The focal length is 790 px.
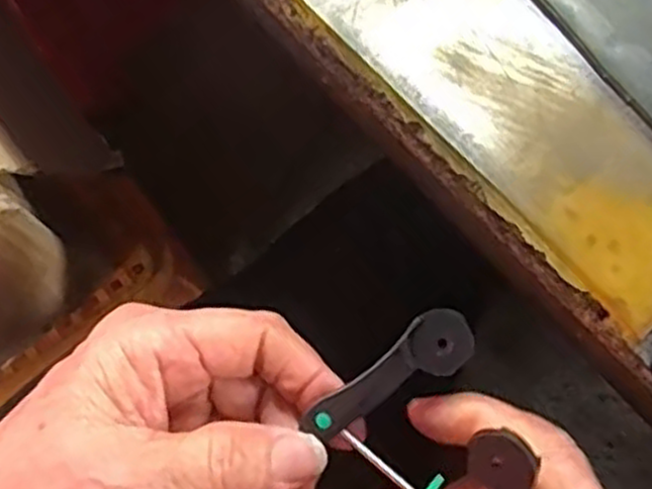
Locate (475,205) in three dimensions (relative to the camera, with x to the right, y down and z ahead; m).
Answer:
(0.045, -0.012, 0.238)

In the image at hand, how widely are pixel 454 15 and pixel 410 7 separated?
0.043ft

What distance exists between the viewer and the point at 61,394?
0.222m

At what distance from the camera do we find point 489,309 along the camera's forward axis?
0.925 meters

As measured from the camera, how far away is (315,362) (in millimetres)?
240

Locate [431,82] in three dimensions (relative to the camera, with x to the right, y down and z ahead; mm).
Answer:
(30, -47, 228)

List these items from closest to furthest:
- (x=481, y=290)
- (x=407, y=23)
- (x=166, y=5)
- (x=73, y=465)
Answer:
1. (x=73, y=465)
2. (x=407, y=23)
3. (x=166, y=5)
4. (x=481, y=290)

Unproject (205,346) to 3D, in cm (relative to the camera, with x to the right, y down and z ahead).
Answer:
(-3.6, 3.0, 23.4)

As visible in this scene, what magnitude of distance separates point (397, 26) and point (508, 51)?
3.3 cm

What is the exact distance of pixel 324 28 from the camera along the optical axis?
0.773 feet

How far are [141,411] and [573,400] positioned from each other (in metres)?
0.737

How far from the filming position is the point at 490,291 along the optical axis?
924mm

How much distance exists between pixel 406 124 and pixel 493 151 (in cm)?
2.7

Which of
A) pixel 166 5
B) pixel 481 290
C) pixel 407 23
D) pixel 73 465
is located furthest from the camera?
pixel 481 290

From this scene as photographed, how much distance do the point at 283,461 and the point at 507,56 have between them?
13.5 cm

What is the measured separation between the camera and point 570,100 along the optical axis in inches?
8.98

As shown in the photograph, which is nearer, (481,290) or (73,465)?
(73,465)

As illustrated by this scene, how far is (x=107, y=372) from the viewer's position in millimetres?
224

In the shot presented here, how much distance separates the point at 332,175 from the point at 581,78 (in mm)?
734

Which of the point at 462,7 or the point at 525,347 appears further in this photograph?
the point at 525,347

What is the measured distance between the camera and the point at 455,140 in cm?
22.2

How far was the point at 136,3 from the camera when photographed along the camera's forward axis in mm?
808

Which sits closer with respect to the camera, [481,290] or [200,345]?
[200,345]
